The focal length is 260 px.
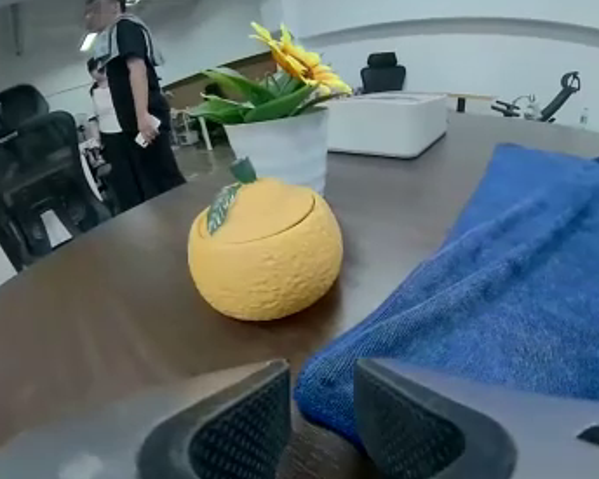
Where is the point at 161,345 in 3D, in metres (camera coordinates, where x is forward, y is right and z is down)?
(0.150, -0.087, 0.067)

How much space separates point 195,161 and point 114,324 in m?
3.952

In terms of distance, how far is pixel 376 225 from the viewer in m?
0.232

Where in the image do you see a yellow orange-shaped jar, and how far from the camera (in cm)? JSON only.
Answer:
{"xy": [265, 249], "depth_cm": 12.7}

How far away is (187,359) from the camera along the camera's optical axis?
0.460 feet

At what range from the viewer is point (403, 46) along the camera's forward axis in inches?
91.64

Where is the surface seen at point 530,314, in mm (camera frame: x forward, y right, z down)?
(122, 136, 46)

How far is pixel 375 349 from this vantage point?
5.18 inches

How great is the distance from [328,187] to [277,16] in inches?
141.93

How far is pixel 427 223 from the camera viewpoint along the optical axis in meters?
0.221

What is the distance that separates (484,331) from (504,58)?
10.068 ft

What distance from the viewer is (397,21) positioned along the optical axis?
2.157m

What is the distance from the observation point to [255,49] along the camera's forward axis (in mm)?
3295

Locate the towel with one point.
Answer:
(573,276)

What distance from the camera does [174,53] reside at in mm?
4090

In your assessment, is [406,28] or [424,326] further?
[406,28]

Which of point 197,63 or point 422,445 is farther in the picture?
point 197,63

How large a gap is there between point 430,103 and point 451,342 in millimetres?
427

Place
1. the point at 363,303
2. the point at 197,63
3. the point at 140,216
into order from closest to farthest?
the point at 363,303 < the point at 140,216 < the point at 197,63
